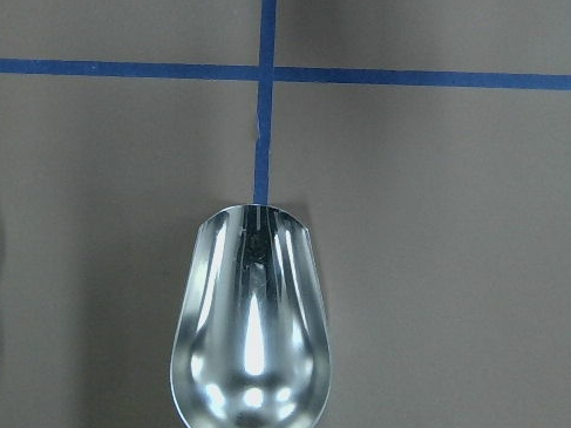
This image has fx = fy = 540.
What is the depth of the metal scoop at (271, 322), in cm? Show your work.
True size ≈ 9.5 cm
Edges: (178, 322), (325, 322)
Size in the image = 325 - 178 = 147 px
Depth = focal length * true size / size in the image = 540 * 9.5 / 147 = 34.9 cm
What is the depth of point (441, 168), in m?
0.371
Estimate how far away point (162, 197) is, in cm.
37.5
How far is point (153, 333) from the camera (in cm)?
37.4
